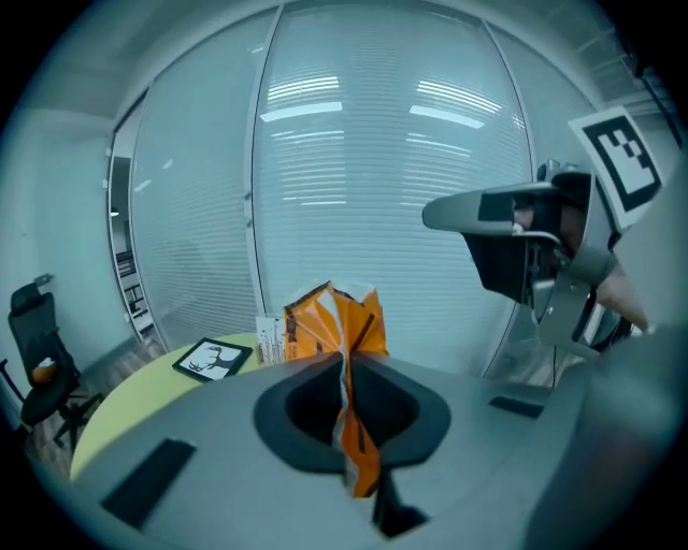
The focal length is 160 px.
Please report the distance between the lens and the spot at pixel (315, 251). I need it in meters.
0.533 meters, roughly.
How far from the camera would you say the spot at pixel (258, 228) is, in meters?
0.509 meters from the camera.
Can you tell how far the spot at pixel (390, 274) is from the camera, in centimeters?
About 54.4 centimeters from the camera.
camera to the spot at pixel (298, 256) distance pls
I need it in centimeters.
Maybe 53.9 centimeters.
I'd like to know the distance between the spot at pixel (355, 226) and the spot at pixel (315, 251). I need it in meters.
The distance is about 0.156 meters.
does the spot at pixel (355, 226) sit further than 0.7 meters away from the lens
no
